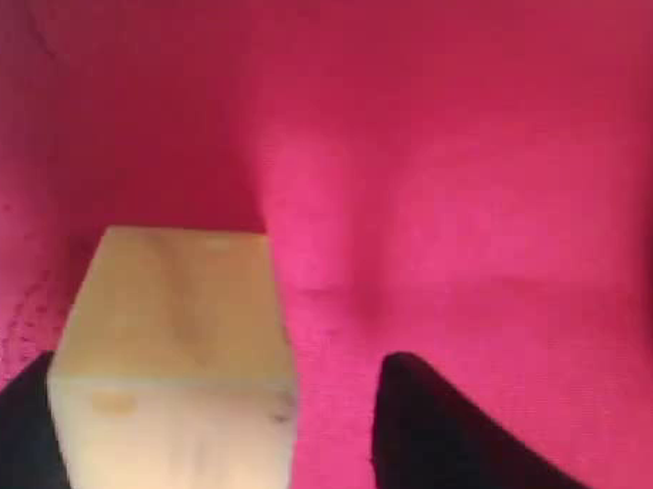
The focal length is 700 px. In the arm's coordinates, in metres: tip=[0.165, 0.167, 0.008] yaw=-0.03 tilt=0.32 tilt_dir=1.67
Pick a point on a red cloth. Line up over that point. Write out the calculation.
Red cloth: pixel (420, 87)
Where the gripper would land: (235, 403)
Error right in the picture ≈ 0.034 m
Error up in the picture ≈ 0.057 m
Picture right, in the arm's axes = (cos(yaw), sin(yaw)) = (cos(-0.03), sin(-0.03)) = (1.000, -0.030)
Picture up, in the arm's axes = (-sin(yaw), cos(yaw)) = (0.030, 1.000)
Move = error right × picture right + error up × picture up = 0.034 × (1.000, -0.030) + 0.057 × (0.030, 1.000) = (0.036, 0.056) m
Target = tip + move = (0.165, 0.167) + (0.036, 0.056) = (0.201, 0.223) m
Length of the move = √(0.036² + 0.056²) = 0.067 m
Lined up already (within 0.02 m)? 0.067 ≥ 0.02, so no
